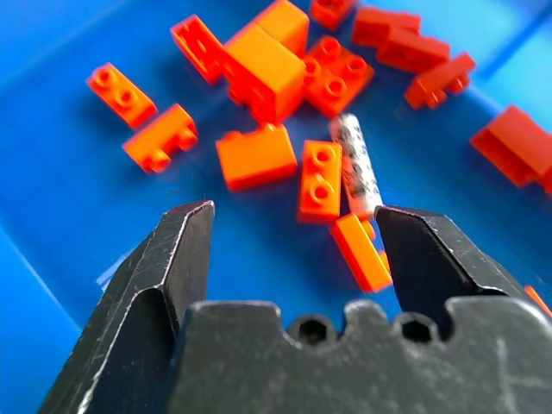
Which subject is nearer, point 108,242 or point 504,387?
point 504,387

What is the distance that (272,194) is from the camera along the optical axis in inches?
6.08

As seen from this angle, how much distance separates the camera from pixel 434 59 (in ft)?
0.528

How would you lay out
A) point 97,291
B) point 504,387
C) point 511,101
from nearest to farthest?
point 504,387
point 97,291
point 511,101

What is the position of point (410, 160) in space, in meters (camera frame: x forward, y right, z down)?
(0.162, 0.066, -0.021)

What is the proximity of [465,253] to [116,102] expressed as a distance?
0.492 ft

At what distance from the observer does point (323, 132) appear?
0.537 ft

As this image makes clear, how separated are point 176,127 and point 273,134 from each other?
4.2cm

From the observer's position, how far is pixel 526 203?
0.156m

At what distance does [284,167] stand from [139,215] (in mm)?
68

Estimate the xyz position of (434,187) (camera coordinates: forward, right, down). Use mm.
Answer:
(158, 76, -9)

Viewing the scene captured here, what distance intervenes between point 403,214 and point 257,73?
0.084m

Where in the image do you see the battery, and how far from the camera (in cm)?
(357, 163), 14.6 cm

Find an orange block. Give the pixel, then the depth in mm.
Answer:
(318, 179), 137 mm

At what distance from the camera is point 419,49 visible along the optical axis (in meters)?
0.159

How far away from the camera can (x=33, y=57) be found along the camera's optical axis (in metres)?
0.169

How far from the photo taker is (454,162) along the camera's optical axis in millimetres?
161

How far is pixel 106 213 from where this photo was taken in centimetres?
15.1
